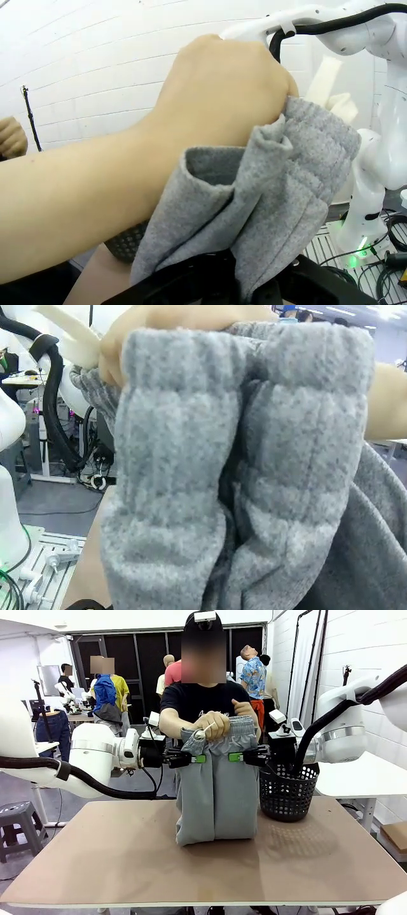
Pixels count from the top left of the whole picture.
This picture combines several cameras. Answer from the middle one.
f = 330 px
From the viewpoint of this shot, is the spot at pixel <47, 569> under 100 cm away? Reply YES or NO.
YES.
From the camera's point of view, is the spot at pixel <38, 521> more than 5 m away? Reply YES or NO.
NO.
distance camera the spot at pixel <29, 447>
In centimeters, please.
243
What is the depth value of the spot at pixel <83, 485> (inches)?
100
